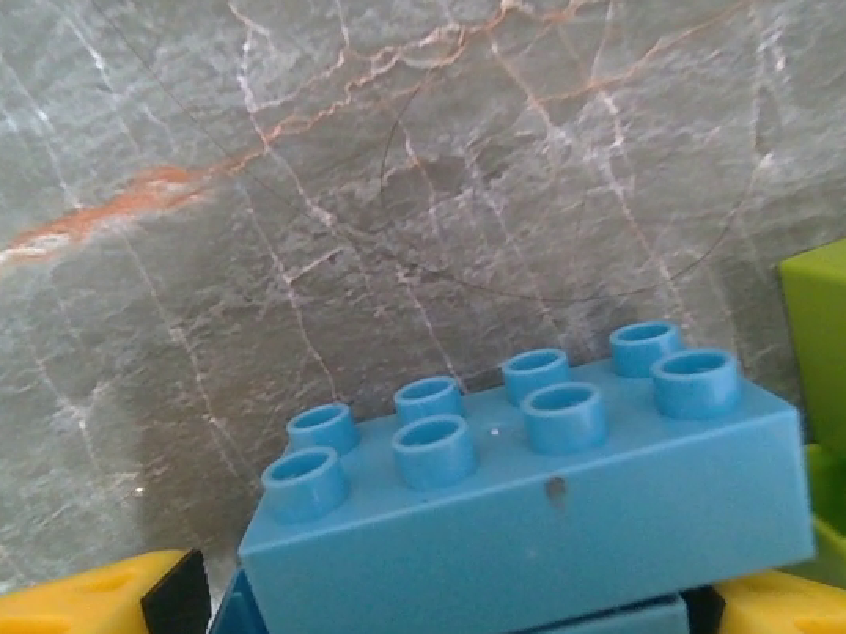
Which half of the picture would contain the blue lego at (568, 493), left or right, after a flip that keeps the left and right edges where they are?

right

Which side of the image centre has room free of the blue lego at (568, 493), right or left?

left

